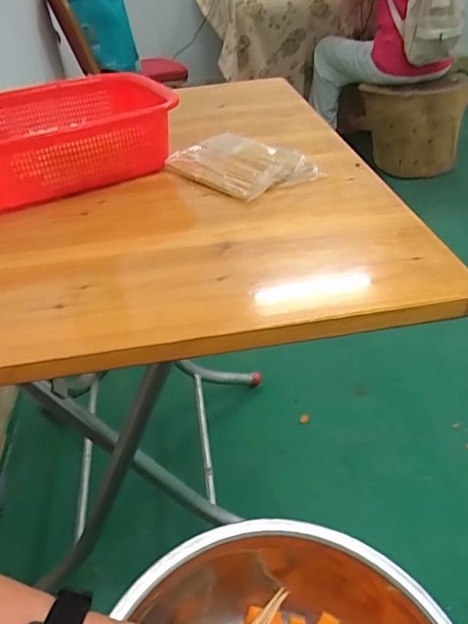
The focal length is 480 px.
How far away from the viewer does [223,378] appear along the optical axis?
121.1 centimetres

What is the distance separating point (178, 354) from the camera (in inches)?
14.56

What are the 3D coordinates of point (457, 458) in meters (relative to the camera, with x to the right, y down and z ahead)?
(0.495, 0.326, 1.068)

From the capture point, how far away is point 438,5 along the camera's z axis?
1798 mm

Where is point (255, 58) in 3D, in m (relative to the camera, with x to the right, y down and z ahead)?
(0.094, -1.131, 2.149)

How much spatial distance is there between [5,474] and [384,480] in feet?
2.868

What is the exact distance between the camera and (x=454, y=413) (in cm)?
115.2

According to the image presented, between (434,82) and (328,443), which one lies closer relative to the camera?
(328,443)

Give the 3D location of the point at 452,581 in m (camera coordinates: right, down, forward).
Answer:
(0.398, 0.493, 0.880)

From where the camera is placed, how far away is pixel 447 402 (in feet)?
3.852

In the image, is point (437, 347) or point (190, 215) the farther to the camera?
point (437, 347)

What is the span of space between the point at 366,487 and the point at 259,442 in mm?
259

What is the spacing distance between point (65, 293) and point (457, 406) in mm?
1043

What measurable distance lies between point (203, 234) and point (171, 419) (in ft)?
2.544

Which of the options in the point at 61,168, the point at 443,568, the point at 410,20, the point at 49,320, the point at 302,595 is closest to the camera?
the point at 49,320

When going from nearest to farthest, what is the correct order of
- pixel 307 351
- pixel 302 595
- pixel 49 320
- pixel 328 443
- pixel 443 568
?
pixel 49 320
pixel 302 595
pixel 443 568
pixel 328 443
pixel 307 351

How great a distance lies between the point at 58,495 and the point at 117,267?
0.848 meters

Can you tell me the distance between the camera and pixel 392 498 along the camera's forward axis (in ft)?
3.334

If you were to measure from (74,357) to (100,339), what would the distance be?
0.075 feet

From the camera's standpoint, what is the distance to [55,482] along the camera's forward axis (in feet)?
3.660

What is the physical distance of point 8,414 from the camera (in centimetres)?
118.9

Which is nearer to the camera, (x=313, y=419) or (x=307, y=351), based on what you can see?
(x=313, y=419)

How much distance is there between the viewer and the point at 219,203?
1.791ft
